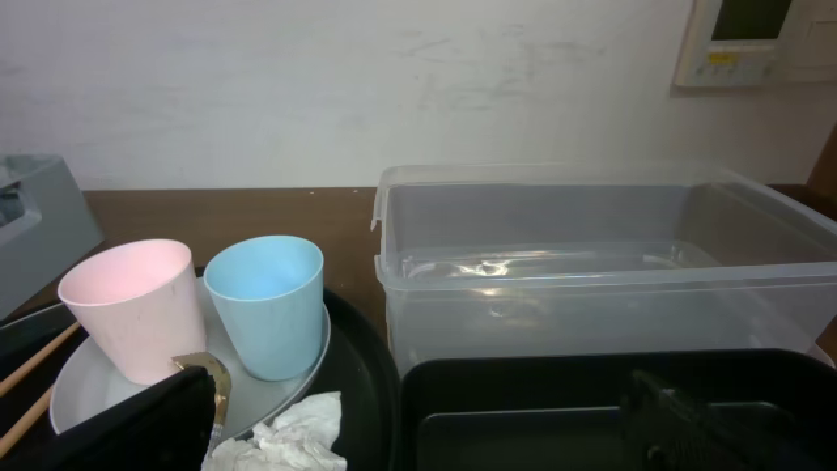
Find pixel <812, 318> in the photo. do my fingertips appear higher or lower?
lower
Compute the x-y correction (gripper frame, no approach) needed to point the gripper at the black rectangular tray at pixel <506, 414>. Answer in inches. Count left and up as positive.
[-2.4, -6.2]
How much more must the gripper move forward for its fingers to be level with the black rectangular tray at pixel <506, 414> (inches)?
5.5
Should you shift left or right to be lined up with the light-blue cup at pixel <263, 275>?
left
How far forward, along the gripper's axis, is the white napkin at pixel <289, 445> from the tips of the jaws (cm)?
9.1
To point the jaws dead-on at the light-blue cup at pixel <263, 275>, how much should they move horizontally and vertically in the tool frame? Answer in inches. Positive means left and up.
[4.5, -3.5]
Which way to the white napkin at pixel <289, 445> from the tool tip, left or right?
left
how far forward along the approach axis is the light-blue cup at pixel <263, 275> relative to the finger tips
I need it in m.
0.205
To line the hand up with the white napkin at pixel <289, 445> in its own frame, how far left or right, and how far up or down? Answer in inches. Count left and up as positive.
[2.7, -5.2]
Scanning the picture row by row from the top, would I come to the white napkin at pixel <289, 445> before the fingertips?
no
